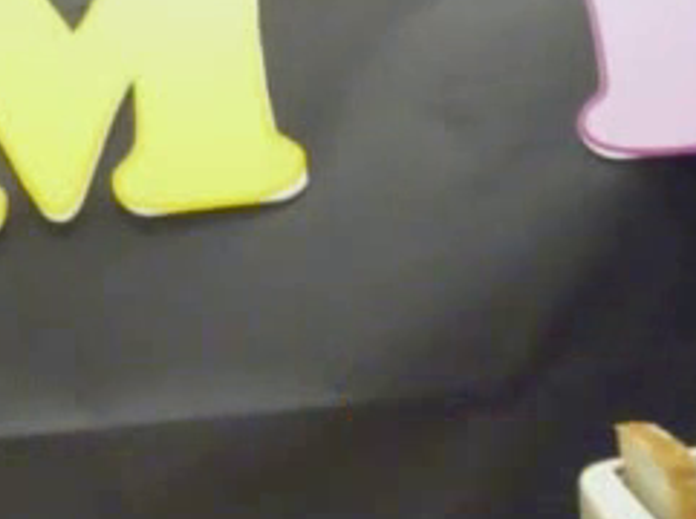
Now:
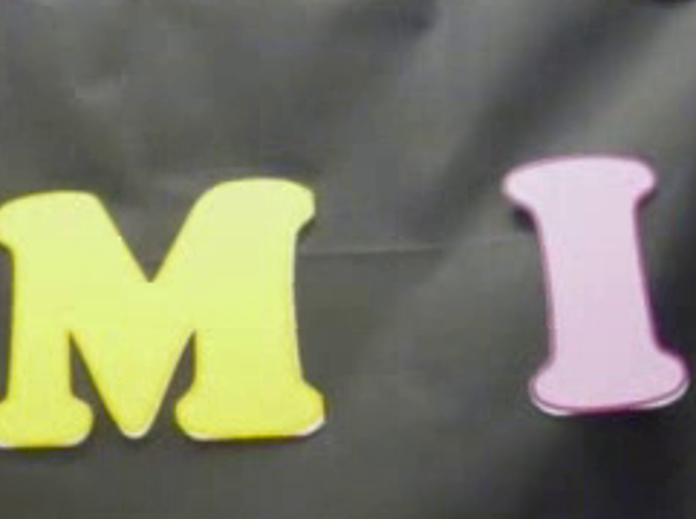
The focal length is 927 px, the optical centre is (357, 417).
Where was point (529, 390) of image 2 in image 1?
[579, 129]
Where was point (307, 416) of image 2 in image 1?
[285, 175]
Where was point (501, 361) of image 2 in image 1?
[536, 98]
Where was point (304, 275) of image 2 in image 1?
[272, 7]
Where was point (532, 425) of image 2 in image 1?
[586, 175]
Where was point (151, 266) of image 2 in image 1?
[74, 12]
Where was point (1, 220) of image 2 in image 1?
out of view
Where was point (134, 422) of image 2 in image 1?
[60, 202]
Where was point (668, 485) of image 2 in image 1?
out of view
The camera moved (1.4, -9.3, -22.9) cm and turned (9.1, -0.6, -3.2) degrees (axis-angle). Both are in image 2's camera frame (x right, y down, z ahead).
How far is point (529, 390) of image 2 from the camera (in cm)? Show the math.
Match in image 1: (579, 129)
Lens distortion: too large to triangulate
Estimated depth ≈ 93.0 cm
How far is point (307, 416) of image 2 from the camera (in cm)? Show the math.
Match in image 1: (285, 175)
Lens distortion: too large to triangulate
Estimated depth ≈ 93.9 cm
